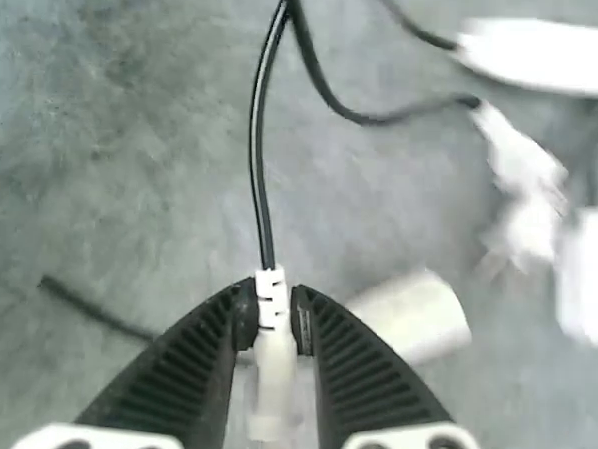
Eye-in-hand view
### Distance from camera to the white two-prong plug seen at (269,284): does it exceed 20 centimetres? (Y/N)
N.

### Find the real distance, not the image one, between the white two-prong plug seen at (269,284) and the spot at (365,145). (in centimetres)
8.7

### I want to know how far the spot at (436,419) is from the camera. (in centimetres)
8.1

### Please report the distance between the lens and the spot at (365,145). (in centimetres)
18.4

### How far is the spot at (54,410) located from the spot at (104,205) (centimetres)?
9.2

